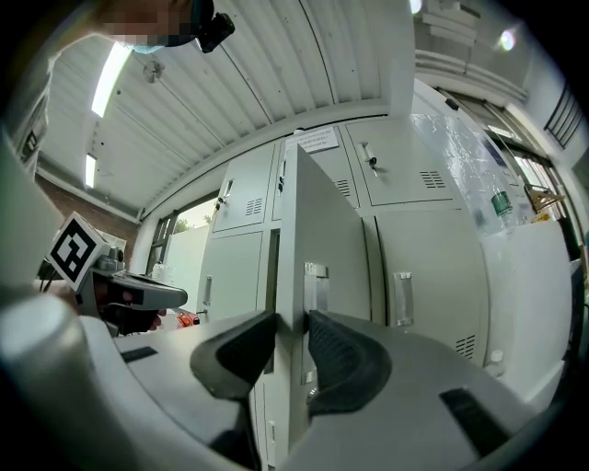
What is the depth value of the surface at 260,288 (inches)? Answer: Roughly 14.2 in
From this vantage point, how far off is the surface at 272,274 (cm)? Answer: Roughly 38.3 cm
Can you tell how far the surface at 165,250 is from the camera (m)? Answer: Roughly 2.072 m
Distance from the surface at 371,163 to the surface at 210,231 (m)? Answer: Roughly 0.629 m
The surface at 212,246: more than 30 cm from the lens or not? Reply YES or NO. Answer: YES
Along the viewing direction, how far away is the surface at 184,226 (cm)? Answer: Roughly 204.3 cm
